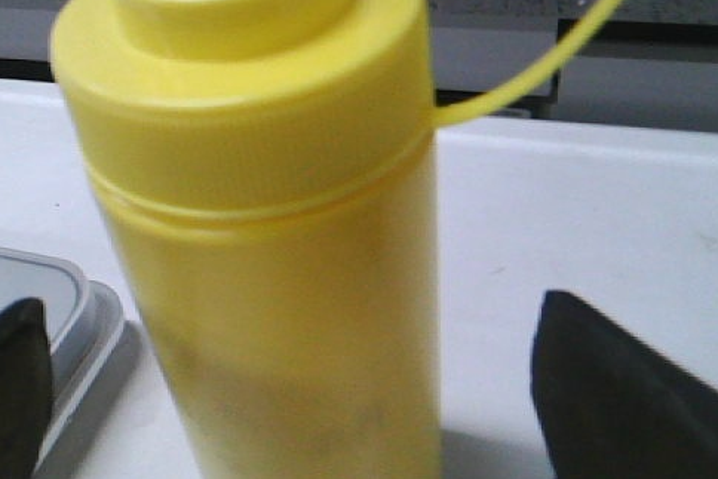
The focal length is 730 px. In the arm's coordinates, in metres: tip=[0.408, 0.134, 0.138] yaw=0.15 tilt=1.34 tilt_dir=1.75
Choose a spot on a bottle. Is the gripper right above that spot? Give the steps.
Bottle: at (242, 70)
Where the gripper would land: (310, 349)
Gap right in the picture ≈ -0.004 m
Gap up in the picture ≈ 0.010 m
Picture right, in the arm's axes = (cos(yaw), sin(yaw)) = (cos(0.15), sin(0.15)) = (0.989, 0.149)
Picture up, in the arm's axes = (-sin(yaw), cos(yaw)) = (-0.149, 0.989)
Move = gap right × picture right + gap up × picture up = -0.004 × (0.989, 0.149) + 0.010 × (-0.149, 0.989) = (-0.005, 0.009) m
New position = tip + move = (0.408, 0.134) + (-0.005, 0.009) = (0.403, 0.143) m
Distance to move = √((-0.005)² + 0.009²) = 0.010 m
Lined up (within 0.02 m)? 0.010 < 0.02, so yes
